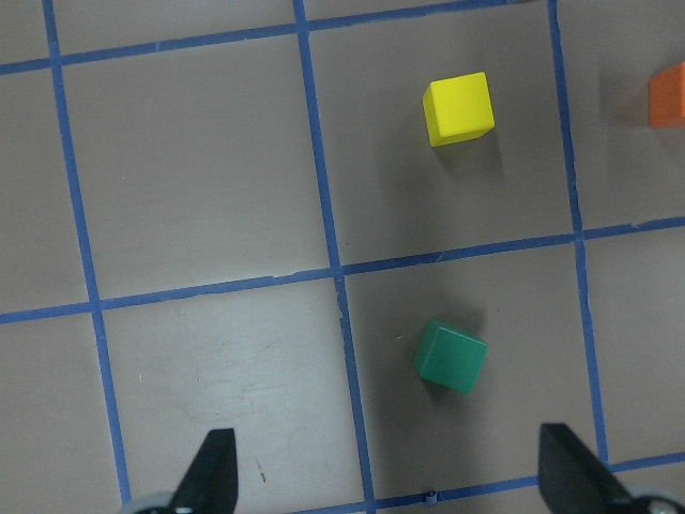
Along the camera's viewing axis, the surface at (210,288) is 48.8 centimetres out.
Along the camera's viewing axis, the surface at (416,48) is 48.3 centimetres out.
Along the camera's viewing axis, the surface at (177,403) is 49.2 centimetres out.
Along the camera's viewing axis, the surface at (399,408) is 49.6 centimetres out.
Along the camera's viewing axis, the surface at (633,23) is 48.6 centimetres out.
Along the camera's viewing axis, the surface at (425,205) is 48.9 centimetres out.
